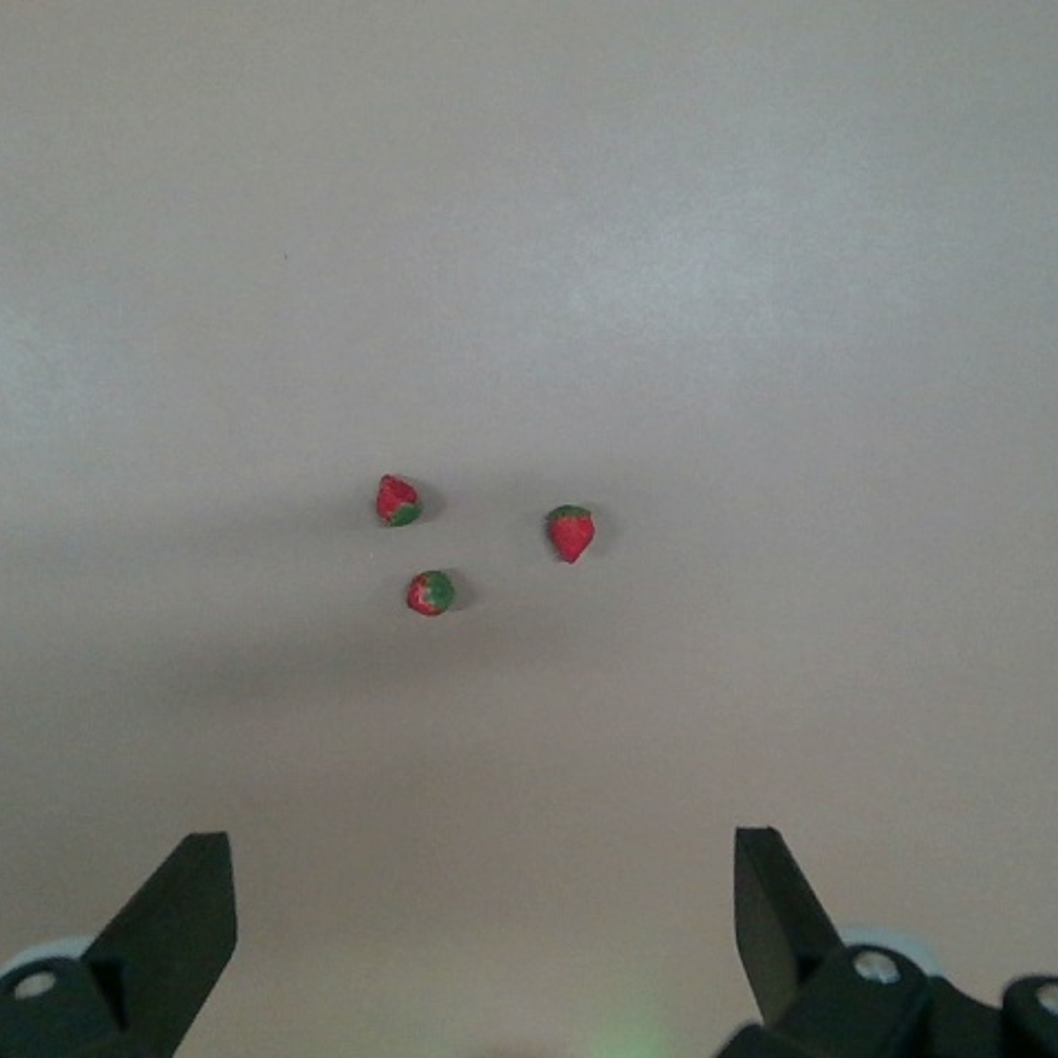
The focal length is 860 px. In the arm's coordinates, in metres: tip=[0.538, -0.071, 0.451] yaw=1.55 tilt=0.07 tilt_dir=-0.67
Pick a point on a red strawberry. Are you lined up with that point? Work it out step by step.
Red strawberry: pixel (567, 523)
Spot straight below the gripper: (548, 503)
Gap right in the picture: about 0.014 m
Gap up in the picture: about -0.010 m
Picture right, in the arm's axes = (cos(yaw), sin(yaw)) = (cos(1.55), sin(1.55)) = (0.021, 1.000)
Picture up, in the arm's axes = (-sin(yaw), cos(yaw)) = (-1.000, 0.021)
Move = gap right * picture right + gap up * picture up = 0.014 * (0.021, 1.000) + (-0.010) * (-1.000, 0.021) = (0.010, 0.014) m
Target = tip + move = (0.538, -0.071) + (0.010, 0.014) = (0.548, -0.057) m
Length of the move = sqrt(0.010^2 + 0.014^2) = 0.017 m
Lined up (within 0.02 m)? 0.017 < 0.02, so yes
